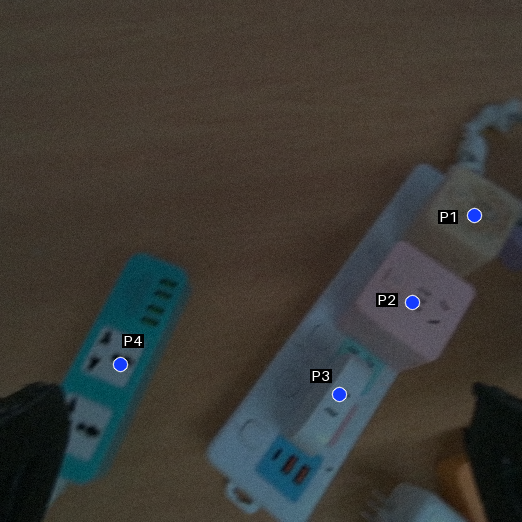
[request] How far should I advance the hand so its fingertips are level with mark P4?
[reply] Roughly 0.161 meters.
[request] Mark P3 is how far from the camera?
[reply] Roughly 0.242 meters.
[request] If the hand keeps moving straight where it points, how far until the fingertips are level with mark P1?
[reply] Roughly 0.204 meters.
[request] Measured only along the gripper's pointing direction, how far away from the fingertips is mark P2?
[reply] Roughly 0.156 meters.
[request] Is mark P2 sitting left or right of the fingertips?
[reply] Right.
